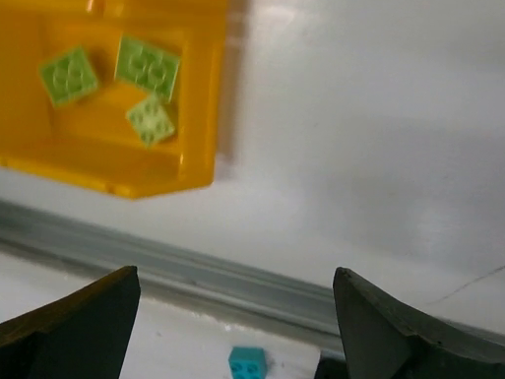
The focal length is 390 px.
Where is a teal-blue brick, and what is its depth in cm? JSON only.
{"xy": [248, 364], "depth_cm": 37.8}
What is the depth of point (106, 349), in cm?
11.6
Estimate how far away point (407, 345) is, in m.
0.079
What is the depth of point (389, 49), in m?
0.251
